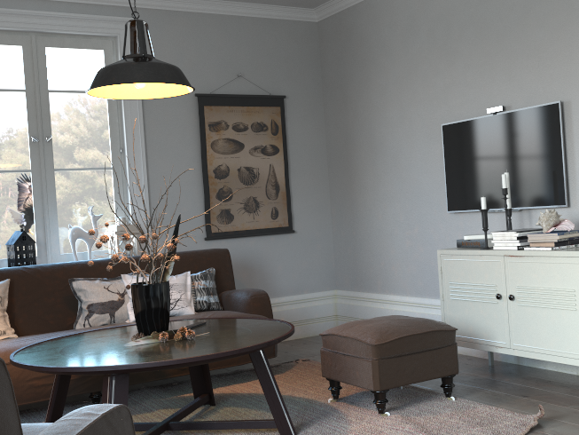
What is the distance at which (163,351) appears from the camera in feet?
11.3

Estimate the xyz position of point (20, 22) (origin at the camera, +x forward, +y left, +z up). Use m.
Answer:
(5.57, 1.84, 1.34)

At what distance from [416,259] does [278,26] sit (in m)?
2.30

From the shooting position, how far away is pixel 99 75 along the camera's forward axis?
3656 mm

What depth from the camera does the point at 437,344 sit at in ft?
13.0

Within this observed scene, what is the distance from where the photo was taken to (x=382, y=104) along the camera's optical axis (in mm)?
5974

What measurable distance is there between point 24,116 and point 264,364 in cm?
295

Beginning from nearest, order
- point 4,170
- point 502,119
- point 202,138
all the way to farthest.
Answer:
point 502,119 < point 4,170 < point 202,138

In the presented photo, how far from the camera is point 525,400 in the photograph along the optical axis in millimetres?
3942

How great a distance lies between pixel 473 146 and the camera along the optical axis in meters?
5.05

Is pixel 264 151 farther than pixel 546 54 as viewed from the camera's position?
Yes

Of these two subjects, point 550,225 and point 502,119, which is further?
point 502,119

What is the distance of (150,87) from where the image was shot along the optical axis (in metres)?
4.01

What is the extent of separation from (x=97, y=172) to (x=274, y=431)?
2.81 m

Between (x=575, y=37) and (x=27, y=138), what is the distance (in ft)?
12.1

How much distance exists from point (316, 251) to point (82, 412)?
4583mm

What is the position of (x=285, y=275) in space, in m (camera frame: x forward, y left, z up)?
(6.51, 0.03, -0.48)

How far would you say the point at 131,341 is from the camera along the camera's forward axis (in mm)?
3796

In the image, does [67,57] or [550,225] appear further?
[67,57]

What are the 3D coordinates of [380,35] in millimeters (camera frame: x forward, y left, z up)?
(5936, -694, 1379)

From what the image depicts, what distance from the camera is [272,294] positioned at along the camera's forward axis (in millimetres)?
6448

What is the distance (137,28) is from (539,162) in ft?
7.86

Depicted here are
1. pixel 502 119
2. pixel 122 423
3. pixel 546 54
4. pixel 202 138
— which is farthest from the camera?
pixel 202 138
